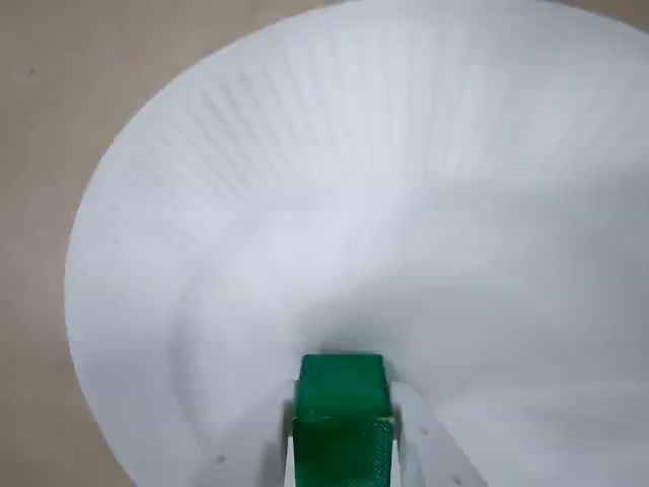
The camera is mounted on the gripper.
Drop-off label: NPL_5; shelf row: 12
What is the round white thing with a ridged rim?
It is a paper plate.
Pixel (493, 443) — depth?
7.4 cm.
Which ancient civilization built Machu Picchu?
The Inca
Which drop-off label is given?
The drop-off label is NPL_5.
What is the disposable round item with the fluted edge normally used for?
Serving food
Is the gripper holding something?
Yes, it is.
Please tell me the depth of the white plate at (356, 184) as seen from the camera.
5.9 cm.
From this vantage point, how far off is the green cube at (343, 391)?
6.4 cm.
